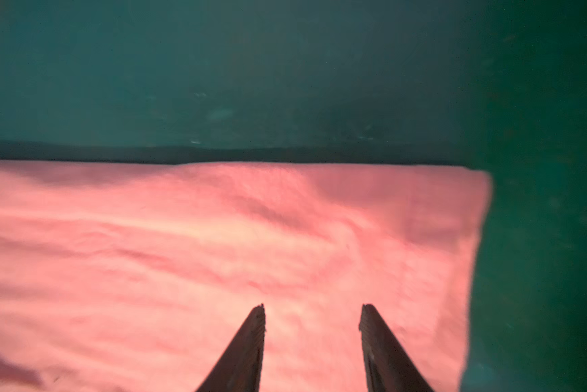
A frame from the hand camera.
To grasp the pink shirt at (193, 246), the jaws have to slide left.
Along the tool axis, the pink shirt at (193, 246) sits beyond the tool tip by 46 mm.
